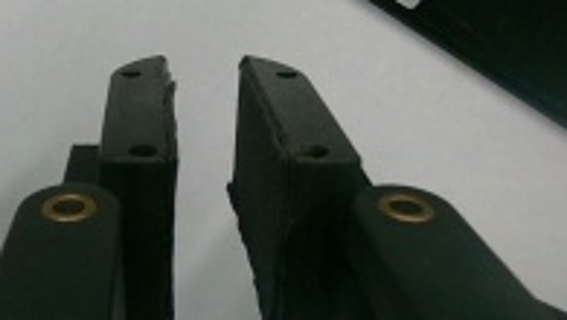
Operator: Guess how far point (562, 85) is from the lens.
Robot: 0.173 metres
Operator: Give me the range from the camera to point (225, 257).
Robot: 0.135 metres
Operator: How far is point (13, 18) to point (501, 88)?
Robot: 0.125 metres
